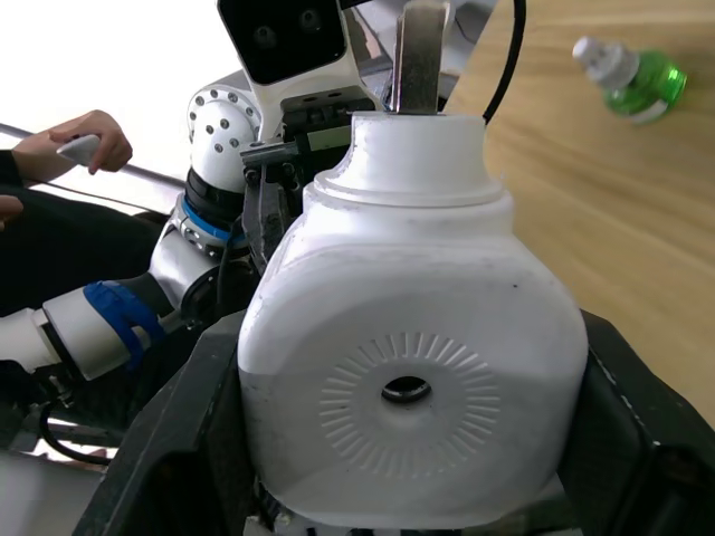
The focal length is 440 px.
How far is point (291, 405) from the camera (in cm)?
7.0
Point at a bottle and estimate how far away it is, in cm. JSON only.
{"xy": [641, 83], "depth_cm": 29.1}
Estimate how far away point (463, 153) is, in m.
0.07
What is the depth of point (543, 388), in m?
0.07
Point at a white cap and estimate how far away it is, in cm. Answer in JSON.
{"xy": [611, 64], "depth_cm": 28.4}
